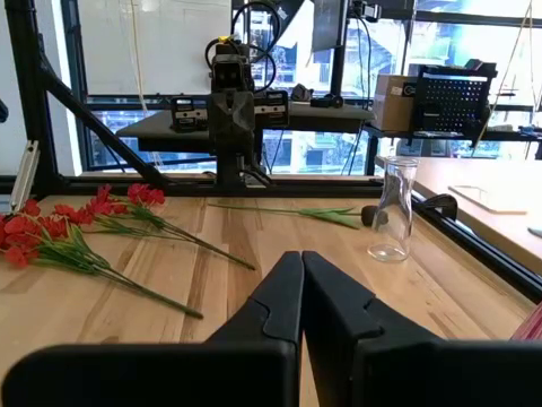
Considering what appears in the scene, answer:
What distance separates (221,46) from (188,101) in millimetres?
103

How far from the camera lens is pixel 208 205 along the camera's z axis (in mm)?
709

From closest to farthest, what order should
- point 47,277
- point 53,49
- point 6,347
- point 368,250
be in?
1. point 6,347
2. point 47,277
3. point 368,250
4. point 53,49

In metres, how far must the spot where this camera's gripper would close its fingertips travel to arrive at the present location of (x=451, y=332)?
0.339

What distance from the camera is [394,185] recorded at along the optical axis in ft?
1.642

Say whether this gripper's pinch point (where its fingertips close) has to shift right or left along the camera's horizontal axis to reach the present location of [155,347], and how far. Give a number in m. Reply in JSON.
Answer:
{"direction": "left", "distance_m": 0.022}

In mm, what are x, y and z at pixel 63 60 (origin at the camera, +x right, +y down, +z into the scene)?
(-1536, -1058, 2693)

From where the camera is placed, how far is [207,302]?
40.7 centimetres

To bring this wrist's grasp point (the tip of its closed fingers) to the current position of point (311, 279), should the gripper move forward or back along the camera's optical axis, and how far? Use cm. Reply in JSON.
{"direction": "back", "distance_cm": 2.3}

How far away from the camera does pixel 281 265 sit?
3.71 inches

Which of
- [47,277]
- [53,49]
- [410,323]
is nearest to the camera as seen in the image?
[410,323]

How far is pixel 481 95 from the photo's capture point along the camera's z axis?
88.57 inches

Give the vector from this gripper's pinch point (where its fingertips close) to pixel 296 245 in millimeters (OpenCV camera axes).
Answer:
(28, 45, 448)

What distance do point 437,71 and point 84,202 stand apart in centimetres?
220.6

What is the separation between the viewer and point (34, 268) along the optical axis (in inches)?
17.98

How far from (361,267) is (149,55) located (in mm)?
2814

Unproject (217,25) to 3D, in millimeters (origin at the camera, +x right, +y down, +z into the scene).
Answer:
(-419, -1387, 2851)

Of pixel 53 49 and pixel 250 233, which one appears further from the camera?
pixel 53 49

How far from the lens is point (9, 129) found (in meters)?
2.789

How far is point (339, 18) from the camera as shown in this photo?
3.329 ft

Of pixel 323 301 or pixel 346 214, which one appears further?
pixel 346 214

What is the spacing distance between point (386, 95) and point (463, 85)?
45.1 centimetres

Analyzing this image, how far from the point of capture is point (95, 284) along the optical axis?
43.1 centimetres

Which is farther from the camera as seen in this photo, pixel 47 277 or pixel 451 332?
pixel 47 277

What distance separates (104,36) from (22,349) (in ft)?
9.534

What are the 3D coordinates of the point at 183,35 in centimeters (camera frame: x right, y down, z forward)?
(-67.5, -129.3, 281.8)

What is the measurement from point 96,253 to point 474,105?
2.438 m
